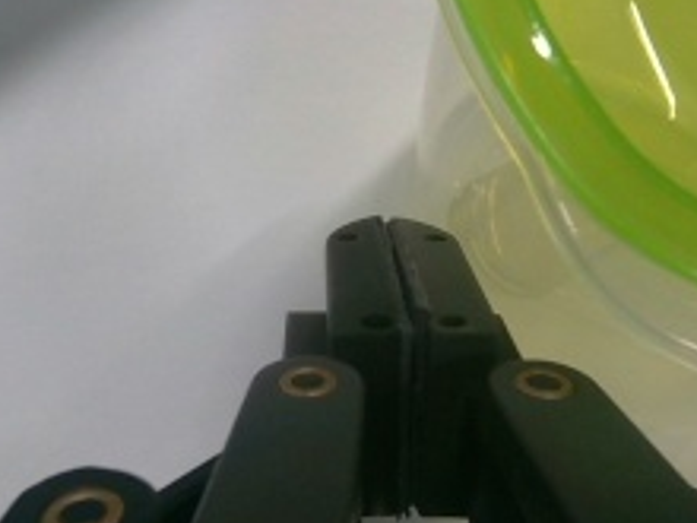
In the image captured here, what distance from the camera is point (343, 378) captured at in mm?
74

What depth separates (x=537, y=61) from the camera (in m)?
0.139

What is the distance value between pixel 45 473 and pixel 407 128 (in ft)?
0.279

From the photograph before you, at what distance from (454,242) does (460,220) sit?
15mm

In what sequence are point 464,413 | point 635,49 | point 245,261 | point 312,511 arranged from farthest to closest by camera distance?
point 635,49 → point 245,261 → point 464,413 → point 312,511

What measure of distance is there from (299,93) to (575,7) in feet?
0.226

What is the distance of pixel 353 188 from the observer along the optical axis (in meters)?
0.126

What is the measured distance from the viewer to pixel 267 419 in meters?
0.068

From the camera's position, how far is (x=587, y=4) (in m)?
0.158

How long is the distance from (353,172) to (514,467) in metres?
0.073

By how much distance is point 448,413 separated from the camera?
8.0cm

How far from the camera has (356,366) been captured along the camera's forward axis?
81mm

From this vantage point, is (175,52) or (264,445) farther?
(175,52)

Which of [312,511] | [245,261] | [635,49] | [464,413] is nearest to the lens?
[312,511]

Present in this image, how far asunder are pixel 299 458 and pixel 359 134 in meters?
0.081

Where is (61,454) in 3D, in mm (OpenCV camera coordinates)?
(-41, 28, 96)

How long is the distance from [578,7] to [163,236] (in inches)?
4.18

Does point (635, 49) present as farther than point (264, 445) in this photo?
Yes

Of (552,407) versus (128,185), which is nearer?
(552,407)

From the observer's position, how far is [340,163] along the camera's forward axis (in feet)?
0.419

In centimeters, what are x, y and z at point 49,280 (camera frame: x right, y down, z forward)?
(-4.7, 0.3, 10.6)

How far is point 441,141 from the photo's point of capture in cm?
12.6

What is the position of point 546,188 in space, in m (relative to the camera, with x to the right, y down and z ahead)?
(0.036, -0.013, 0.125)
